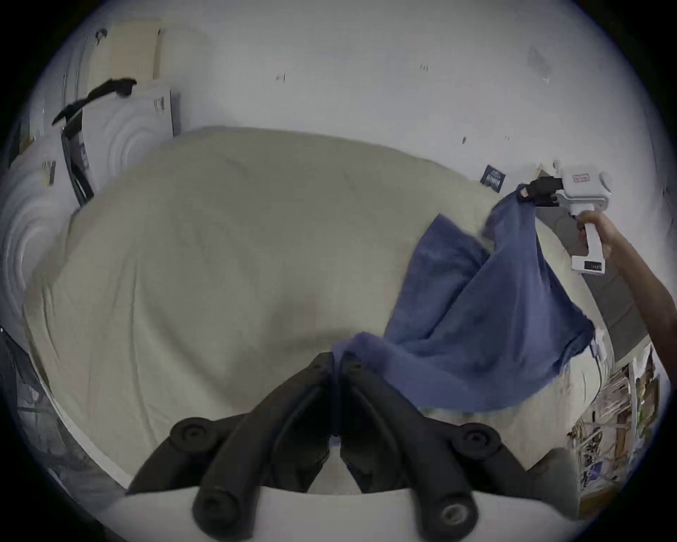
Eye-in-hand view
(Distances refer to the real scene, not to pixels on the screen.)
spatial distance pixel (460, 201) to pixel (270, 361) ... 64.7 cm.
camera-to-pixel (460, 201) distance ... 52.7 cm.
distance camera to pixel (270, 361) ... 16.4 cm.
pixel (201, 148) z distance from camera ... 47.4 cm.
